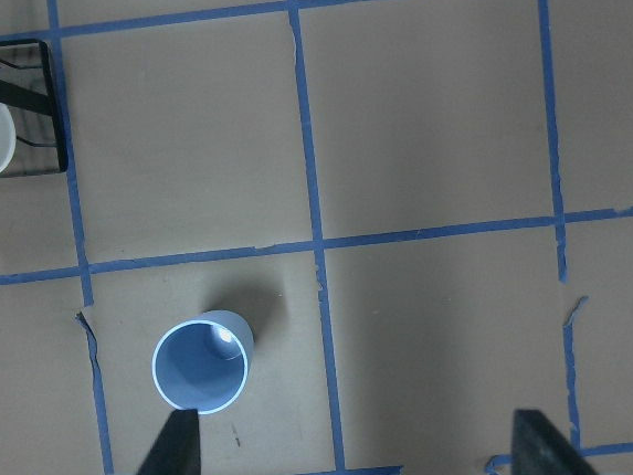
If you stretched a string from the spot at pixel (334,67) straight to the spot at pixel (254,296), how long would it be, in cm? 24.3 centimeters
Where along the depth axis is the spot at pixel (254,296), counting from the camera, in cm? That's 52.3 centimeters.
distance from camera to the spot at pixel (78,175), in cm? About 51.9 centimeters.
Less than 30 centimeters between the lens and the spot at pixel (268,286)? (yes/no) no
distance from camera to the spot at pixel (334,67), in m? 0.507 meters.
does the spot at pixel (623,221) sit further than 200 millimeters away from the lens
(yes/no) yes
